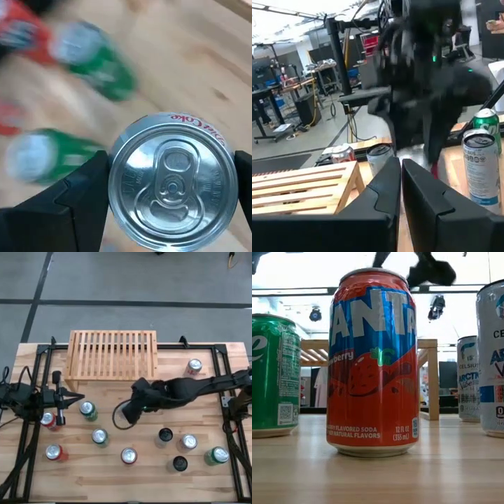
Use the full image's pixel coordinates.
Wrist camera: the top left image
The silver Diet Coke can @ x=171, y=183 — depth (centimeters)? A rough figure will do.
10
